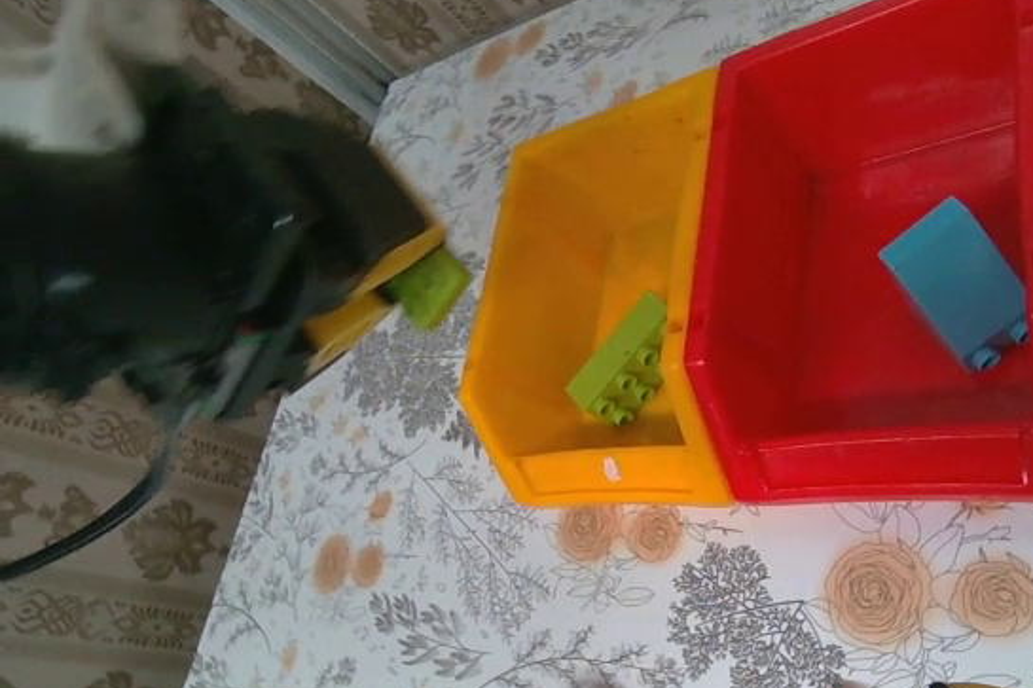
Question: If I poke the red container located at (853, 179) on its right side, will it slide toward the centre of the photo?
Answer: yes

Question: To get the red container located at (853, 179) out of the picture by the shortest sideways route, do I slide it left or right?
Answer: right

